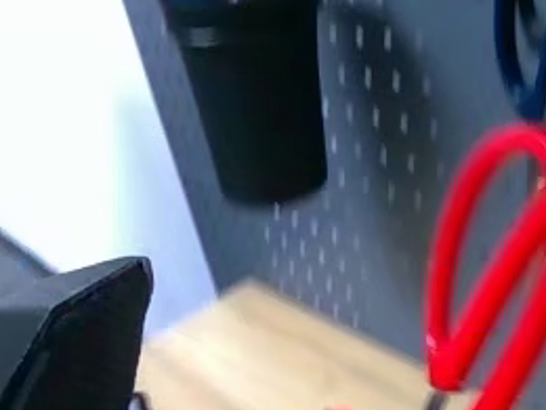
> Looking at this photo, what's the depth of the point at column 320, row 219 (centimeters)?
Roughly 61.5cm.
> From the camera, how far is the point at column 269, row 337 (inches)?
Maybe 26.2in.
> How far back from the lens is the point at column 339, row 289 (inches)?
It's roughly 25.2in from the lens.
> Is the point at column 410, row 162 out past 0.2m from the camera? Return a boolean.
True
